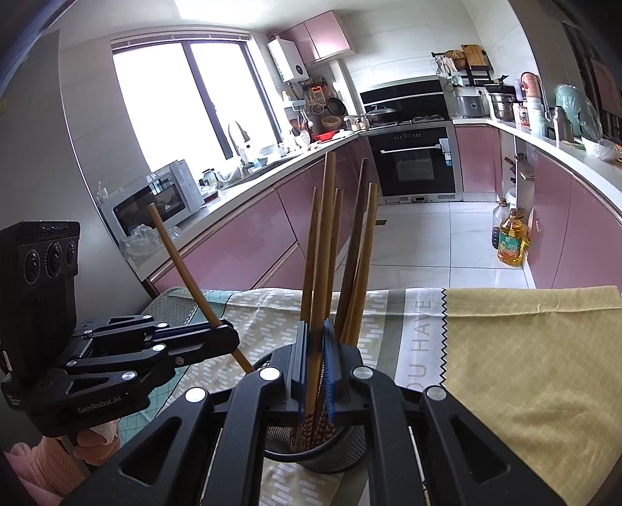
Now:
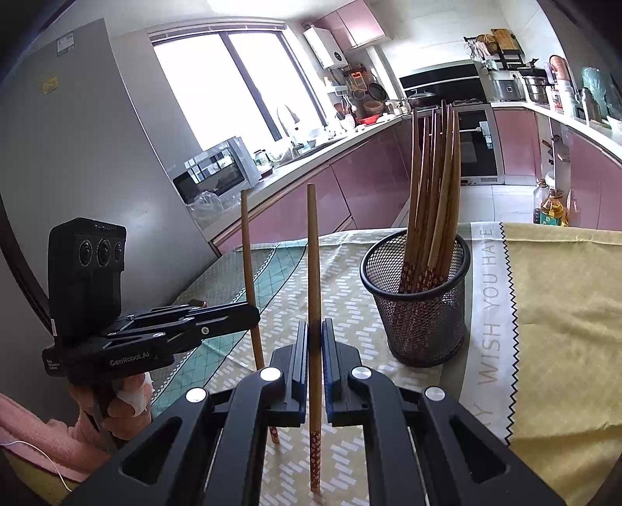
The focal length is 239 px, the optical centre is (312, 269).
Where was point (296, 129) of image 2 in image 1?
[248, 146]
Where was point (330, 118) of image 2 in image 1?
[285, 133]
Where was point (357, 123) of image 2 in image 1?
[312, 140]
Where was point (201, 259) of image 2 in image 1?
[134, 303]
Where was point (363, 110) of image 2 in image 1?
[320, 125]
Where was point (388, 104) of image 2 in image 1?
[346, 120]
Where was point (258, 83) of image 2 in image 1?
[214, 97]
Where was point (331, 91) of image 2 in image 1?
[288, 106]
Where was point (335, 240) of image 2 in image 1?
[254, 300]
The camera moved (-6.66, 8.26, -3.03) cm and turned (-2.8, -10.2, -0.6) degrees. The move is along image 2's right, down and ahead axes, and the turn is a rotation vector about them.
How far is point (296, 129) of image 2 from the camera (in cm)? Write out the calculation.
Same point in image 1: (248, 146)
Lens distortion: too large to triangulate
Estimated depth ≈ 157.8 cm
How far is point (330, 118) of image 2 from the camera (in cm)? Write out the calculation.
Same point in image 1: (285, 133)
Lens distortion: too large to triangulate
Estimated depth ≈ 203.7 cm
